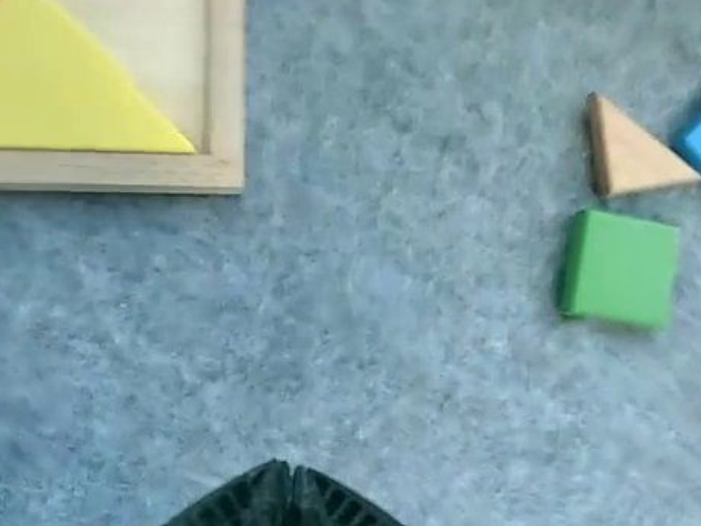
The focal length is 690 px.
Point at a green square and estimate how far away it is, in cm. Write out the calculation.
Position in the image: (621, 259)
Edge pixels: (568, 261), (673, 275)
Apparent span = √((673 - 568)² + (275 - 261)²) = 106 px
Real span ≈ 3.6 cm
Distance from the camera = focal length × real span / apparent span = 690 × 3.6 / 106 = 23.4 cm
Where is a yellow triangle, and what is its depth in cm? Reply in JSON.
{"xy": [20, 82], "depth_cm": 20.0}
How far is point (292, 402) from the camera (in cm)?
22.1
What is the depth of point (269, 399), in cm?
21.9
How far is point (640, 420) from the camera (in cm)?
24.0
